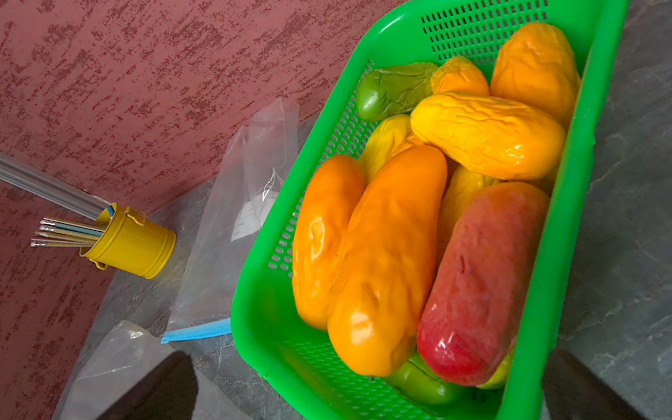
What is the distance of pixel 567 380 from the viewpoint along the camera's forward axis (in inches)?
3.25

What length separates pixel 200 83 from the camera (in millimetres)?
595

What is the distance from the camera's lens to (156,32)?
52.4 cm

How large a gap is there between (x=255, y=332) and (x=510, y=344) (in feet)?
0.653

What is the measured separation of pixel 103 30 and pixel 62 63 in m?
0.110

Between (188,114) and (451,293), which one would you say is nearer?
(451,293)

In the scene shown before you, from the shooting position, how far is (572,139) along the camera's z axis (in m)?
0.193

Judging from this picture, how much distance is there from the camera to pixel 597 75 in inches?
7.81

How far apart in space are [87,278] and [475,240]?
91.8 cm

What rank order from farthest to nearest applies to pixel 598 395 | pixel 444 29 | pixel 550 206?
pixel 444 29
pixel 550 206
pixel 598 395

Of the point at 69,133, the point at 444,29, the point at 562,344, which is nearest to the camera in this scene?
the point at 562,344

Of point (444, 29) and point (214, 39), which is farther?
point (214, 39)

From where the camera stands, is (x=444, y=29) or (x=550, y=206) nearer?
(x=550, y=206)

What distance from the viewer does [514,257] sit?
19.3 cm

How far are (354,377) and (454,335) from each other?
11.1 centimetres

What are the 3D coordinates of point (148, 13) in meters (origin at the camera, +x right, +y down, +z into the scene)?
(-0.262, -0.260, 0.500)

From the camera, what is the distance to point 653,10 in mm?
283

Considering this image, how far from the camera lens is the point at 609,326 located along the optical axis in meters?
0.225

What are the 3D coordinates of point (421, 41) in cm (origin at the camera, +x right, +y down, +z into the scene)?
(10.1, -18.5, 39.1)

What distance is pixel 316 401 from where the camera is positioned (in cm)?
23.5

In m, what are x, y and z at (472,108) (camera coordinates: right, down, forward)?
(0.100, -0.069, 0.243)

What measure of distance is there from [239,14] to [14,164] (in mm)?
620

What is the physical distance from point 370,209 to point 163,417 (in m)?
0.185
